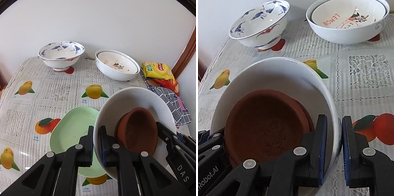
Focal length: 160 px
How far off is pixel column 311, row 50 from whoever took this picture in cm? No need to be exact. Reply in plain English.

It's roughly 36 cm from the lens.

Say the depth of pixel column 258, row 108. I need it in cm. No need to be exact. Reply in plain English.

14 cm, roughly.

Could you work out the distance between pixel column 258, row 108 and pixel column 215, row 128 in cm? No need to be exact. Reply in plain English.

Straight line: 5 cm.

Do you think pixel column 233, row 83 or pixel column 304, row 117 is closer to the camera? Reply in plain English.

pixel column 304, row 117

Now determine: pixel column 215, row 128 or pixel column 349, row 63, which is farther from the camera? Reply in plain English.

I think pixel column 349, row 63.

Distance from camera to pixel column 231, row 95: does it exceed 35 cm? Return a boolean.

false

